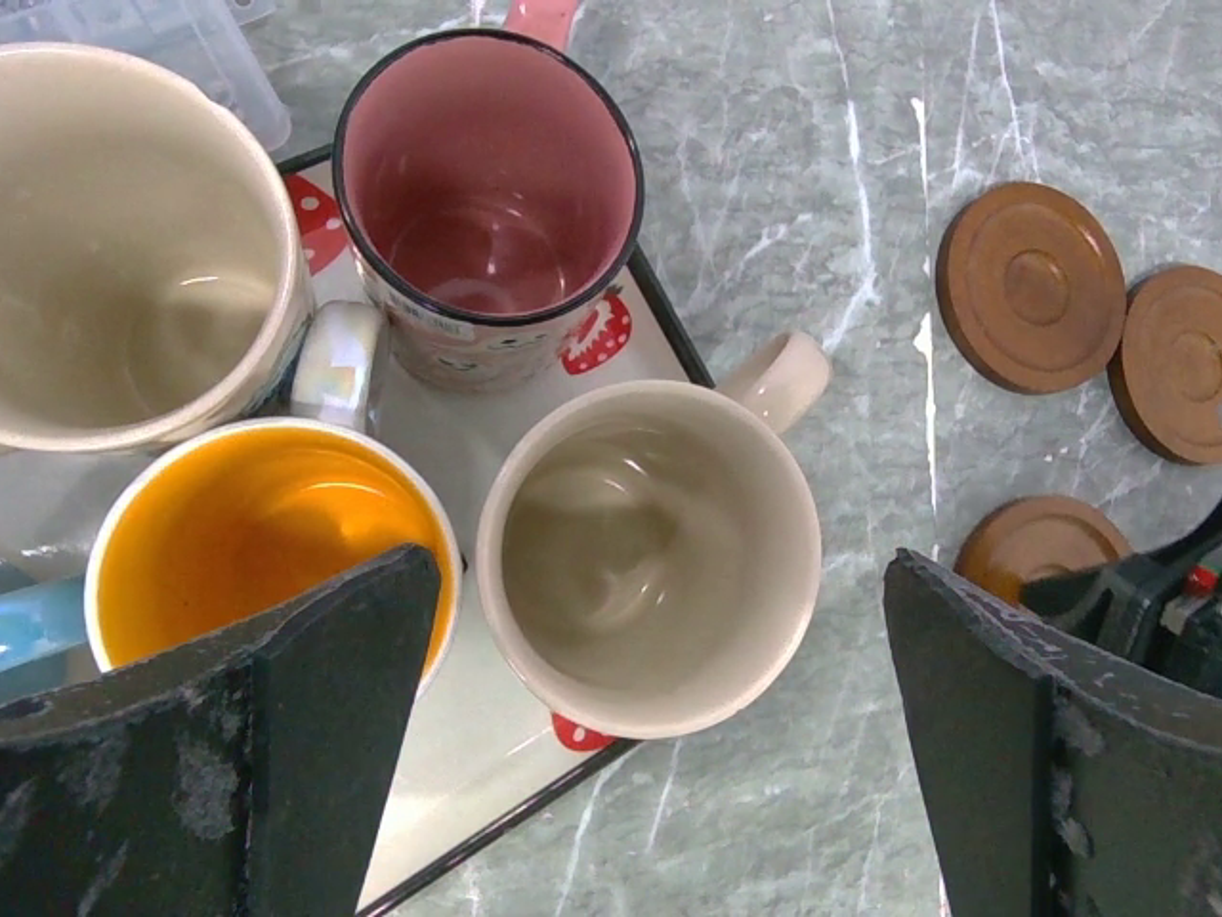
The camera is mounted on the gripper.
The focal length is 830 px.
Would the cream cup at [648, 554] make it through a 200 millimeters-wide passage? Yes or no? Yes
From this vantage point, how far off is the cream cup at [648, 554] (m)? Approx. 0.34 meters
